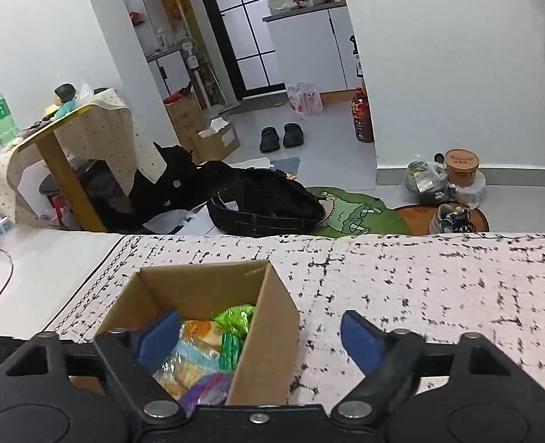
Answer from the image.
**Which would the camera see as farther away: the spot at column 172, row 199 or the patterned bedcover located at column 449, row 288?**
The spot at column 172, row 199

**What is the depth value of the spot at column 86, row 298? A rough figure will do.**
18 inches

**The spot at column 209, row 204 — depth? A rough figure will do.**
44 inches

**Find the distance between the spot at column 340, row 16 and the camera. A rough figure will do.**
76 inches

